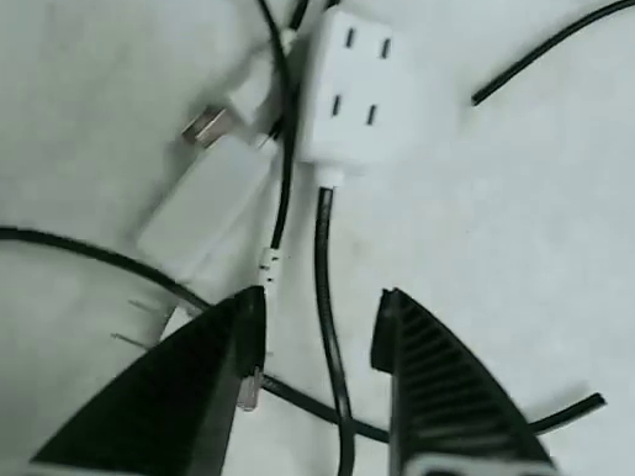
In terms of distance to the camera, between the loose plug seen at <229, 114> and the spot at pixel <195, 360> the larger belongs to the loose plug seen at <229, 114>.
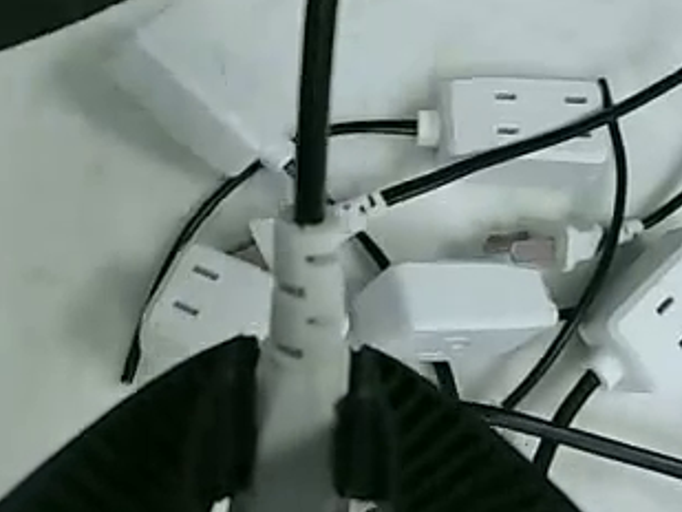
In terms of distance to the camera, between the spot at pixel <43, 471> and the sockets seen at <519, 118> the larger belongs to the sockets seen at <519, 118>.
